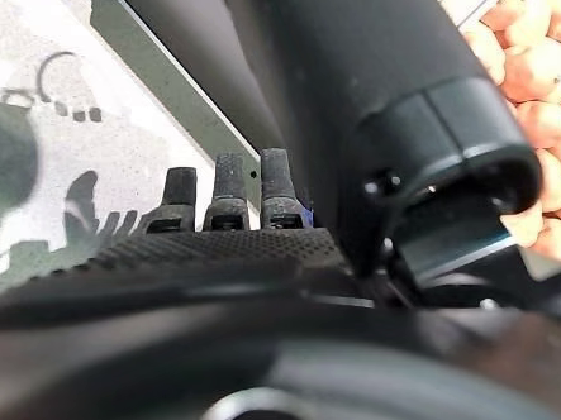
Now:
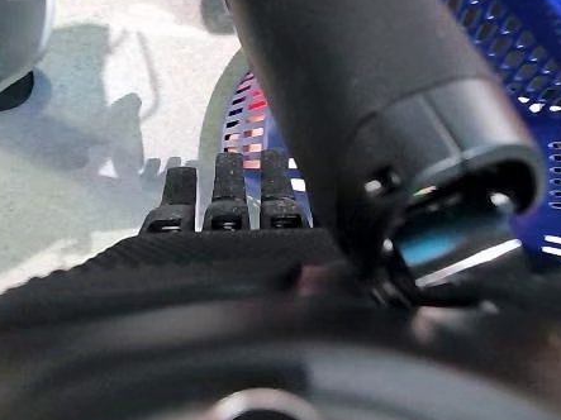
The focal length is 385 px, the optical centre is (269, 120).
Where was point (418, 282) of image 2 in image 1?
on the gripper
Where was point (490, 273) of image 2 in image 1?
on the gripper
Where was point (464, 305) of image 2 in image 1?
on the gripper
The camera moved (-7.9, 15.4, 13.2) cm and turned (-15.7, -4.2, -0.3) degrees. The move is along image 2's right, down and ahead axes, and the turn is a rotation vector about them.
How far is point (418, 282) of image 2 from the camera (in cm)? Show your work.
Match in image 1: it moves with the camera, so can't triangulate
Depth by eye ~ 5.3 cm
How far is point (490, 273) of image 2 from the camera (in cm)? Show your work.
Match in image 1: it moves with the camera, so can't triangulate
Depth by eye ~ 5.3 cm
